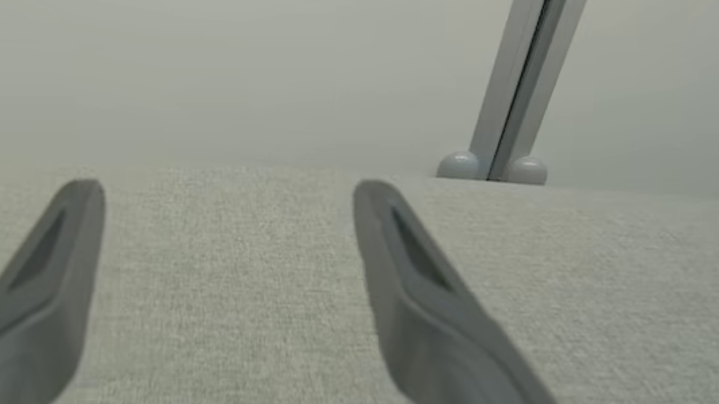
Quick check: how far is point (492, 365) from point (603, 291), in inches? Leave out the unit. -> 9.6
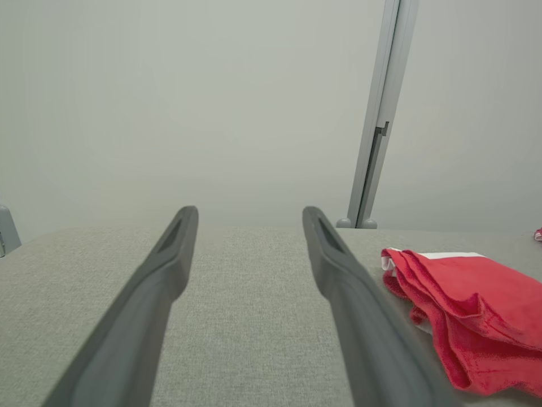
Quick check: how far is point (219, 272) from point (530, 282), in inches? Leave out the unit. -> 12.7
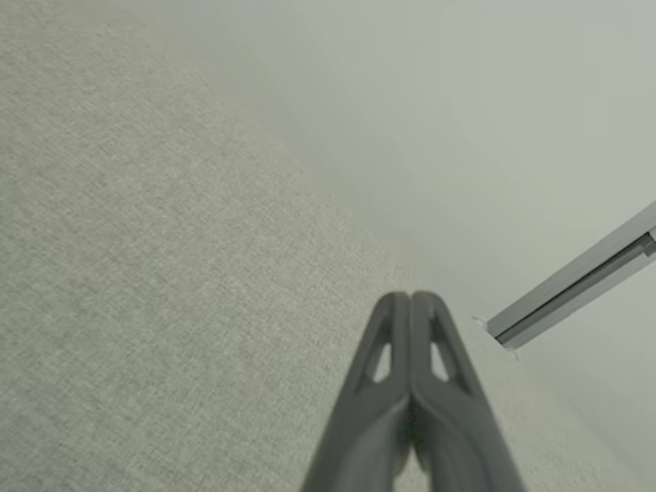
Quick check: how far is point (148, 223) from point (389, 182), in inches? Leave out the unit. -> 19.5
